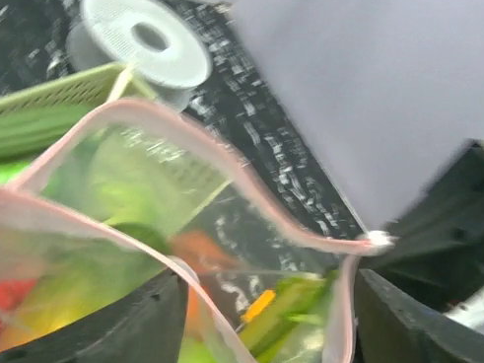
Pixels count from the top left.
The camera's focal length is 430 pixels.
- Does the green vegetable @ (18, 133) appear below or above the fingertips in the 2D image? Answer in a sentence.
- The green vegetable @ (18, 133) appears above the fingertips in the 2D image.
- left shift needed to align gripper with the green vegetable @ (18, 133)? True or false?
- True
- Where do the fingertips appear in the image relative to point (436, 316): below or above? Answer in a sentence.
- The fingertips appear above point (436, 316) in the image.
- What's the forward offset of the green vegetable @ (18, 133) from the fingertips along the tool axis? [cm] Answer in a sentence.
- Moving straight along its axis, the tool tip reaches the level of the green vegetable @ (18, 133) after 24.9 cm.
